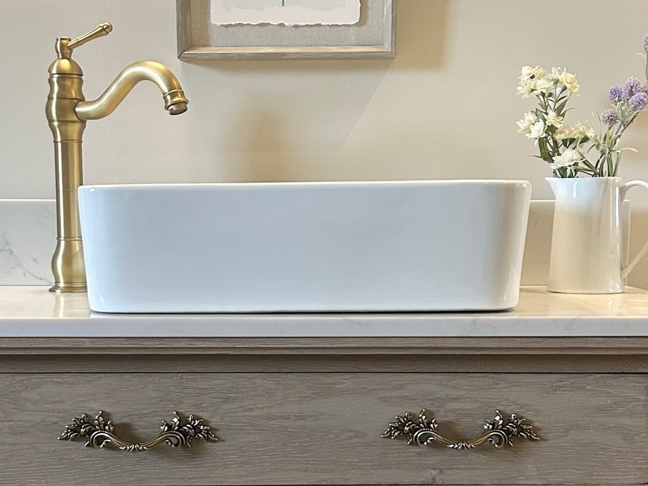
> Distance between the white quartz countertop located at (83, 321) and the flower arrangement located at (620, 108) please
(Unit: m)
about 0.75 m
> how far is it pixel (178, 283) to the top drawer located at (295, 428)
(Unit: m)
about 0.20 m
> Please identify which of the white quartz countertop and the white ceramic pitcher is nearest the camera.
the white quartz countertop
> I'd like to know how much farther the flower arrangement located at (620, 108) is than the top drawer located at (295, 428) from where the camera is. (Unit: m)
about 0.27 m
